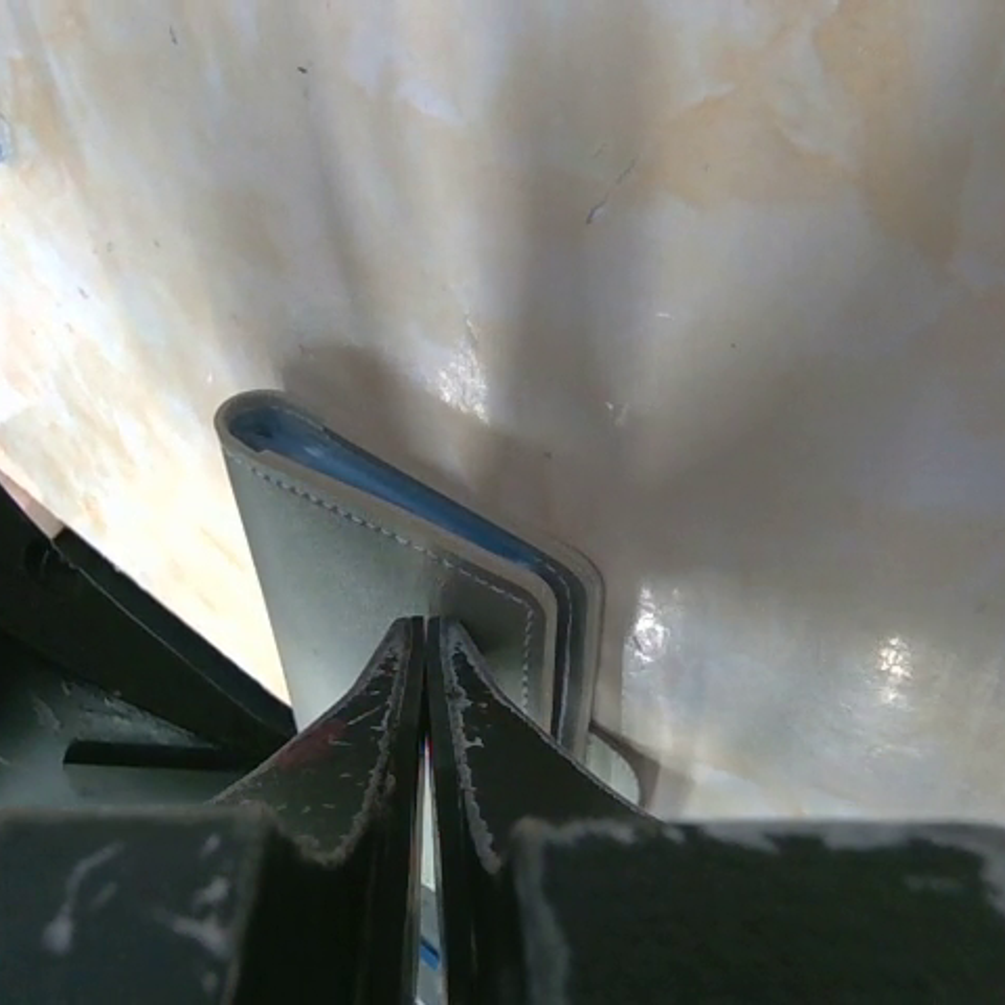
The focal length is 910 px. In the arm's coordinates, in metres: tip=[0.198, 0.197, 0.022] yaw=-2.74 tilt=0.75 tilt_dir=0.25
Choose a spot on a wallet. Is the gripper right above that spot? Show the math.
Wallet: at (377, 553)
Spot straight below the gripper: (487, 586)
Gap right in the image ≈ -0.012 m
Gap up in the image ≈ 0.010 m
Image right, in the arm's axes = (cos(yaw), sin(yaw)) = (cos(-2.74), sin(-2.74)) = (-0.920, -0.391)
Image up, in the arm's axes = (-sin(yaw), cos(yaw)) = (0.391, -0.920)
Move = gap right * image right + gap up * image up = -0.012 * (-0.920, -0.391) + 0.010 * (0.391, -0.920) = (0.015, -0.005) m
Target = tip + move = (0.198, 0.197) + (0.015, -0.005) = (0.213, 0.192) m
Distance to move = sqrt(0.015^2 + (-0.005)^2) = 0.016 m
Lined up (within 0.02 m)? 0.016 < 0.02, so yes
